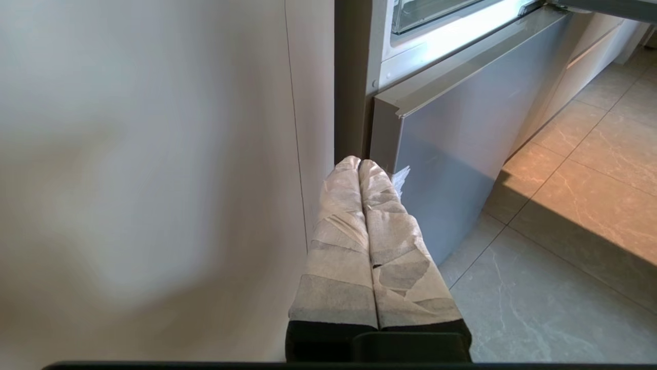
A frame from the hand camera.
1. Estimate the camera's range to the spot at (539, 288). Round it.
111cm
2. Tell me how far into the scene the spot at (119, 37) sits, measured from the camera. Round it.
24cm
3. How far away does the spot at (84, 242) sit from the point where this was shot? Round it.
30cm
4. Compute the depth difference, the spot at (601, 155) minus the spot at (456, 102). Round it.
107cm
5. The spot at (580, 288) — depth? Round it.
111cm
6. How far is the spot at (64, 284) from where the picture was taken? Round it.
31cm
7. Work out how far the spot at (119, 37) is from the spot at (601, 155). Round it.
198cm
